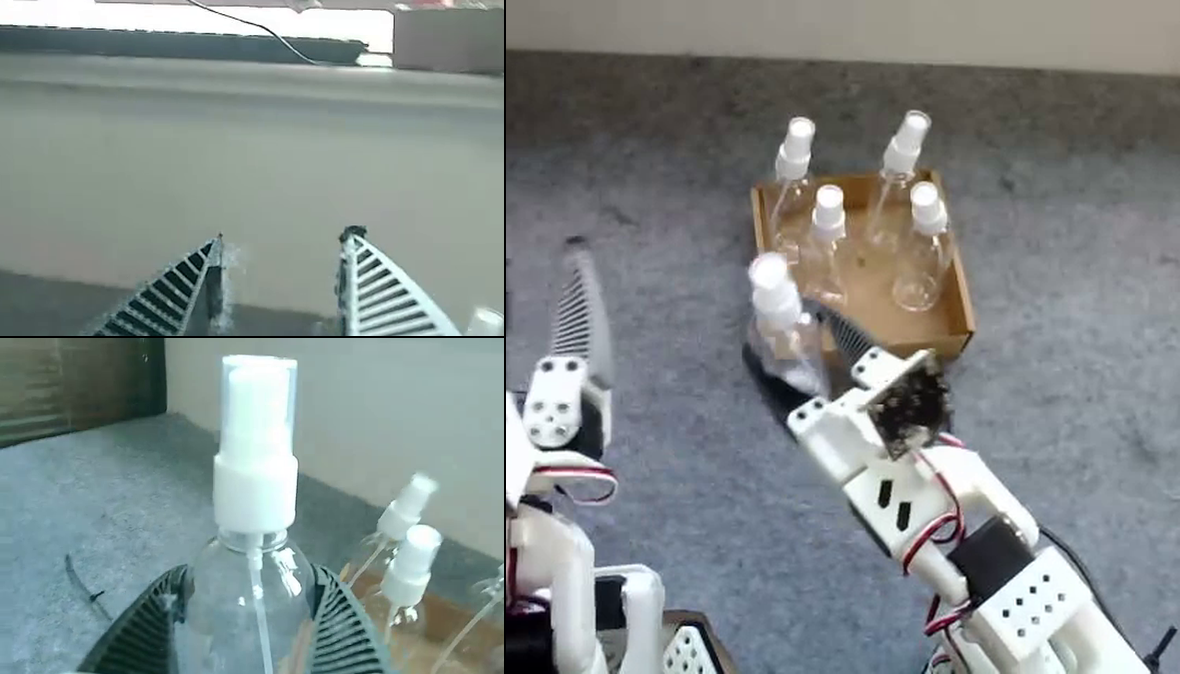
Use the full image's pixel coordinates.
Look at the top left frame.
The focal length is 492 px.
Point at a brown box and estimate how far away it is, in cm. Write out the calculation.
Location: (487, 36)
Opposite edges: (491, 9), (491, 73)
Size in pixels = 73 - 9 = 64 px
True size ≈ 5.4 cm
Distance from the camera = focal length × true size / size in pixels = 492 × 5.4 / 64 = 41.5 cm
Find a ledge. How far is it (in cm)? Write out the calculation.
Location: (109, 63)
Opposite edges: (239, 95), (241, 63)
Size in pixels = √((241 - 239)² + (95 - 63)²) = 32 px
True size ≈ 3.3 cm
Distance from the camera = focal length × true size / size in pixels = 492 × 3.3 / 32 = 50.7 cm
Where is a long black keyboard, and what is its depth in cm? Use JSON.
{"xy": [133, 39], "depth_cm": 47.4}
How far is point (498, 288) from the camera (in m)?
0.510
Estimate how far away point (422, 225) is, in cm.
50.4
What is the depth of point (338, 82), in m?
0.469
